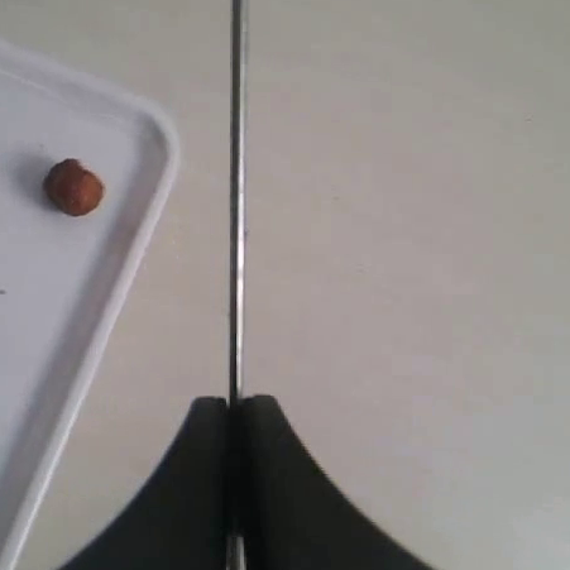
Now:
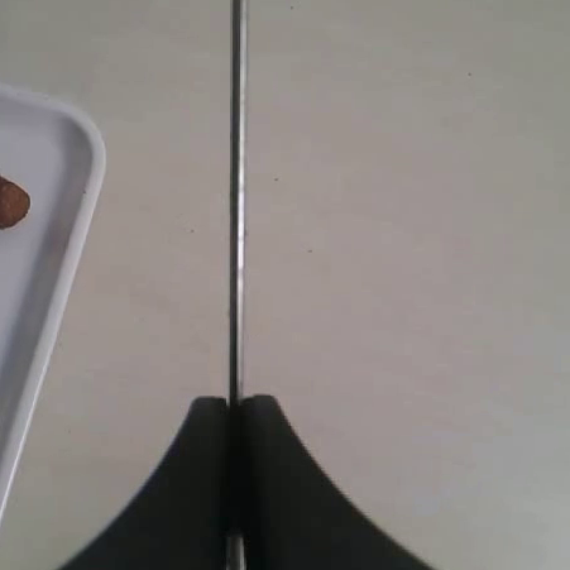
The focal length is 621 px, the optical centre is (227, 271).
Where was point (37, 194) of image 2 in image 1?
[111, 186]
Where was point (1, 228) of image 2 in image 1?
[74, 215]
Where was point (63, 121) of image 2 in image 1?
[143, 119]
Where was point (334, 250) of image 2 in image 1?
[389, 275]
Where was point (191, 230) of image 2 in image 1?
[253, 239]
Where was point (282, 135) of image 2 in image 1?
[349, 157]
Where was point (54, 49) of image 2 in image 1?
[140, 49]
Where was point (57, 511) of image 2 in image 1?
[99, 498]
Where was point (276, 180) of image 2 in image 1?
[339, 199]
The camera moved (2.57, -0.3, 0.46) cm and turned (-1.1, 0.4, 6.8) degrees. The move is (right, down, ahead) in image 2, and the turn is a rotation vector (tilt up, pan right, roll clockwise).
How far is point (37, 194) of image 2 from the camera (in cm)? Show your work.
Same point in image 1: (111, 186)
Lens distortion: small
Without the rotation = (111, 186) rotated by (1.1, -0.4, -6.8) degrees = (96, 188)
Shift in x = 96 - 37 = 59 px
Pixels from centre = 96 - 227 = -131 px
Depth = (focal length × move right - pixels from centre × move ahead) / shift = (621 × 2.57 - (-131) × 0.46) / 59 = (1595.97 - (-60.26)) / 59 = 1656.23 / 59 = 28.1 cm
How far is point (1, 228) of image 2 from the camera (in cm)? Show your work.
Same point in image 1: (74, 215)
Lens distortion: small
Without the rotation = (74, 215) rotated by (1.1, -0.4, -6.8) degrees = (63, 222)
Shift in x = 63 - 1 = 62 px
Pixels from centre = 63 - 227 = -164 px
Depth = (focal length × move right - pixels from centre × move ahead) / shift = (621 × 2.57 - (-164) × 0.46) / 62 = (1595.97 - (-75.44)) / 62 = 1671.41 / 62 = 27.0 cm
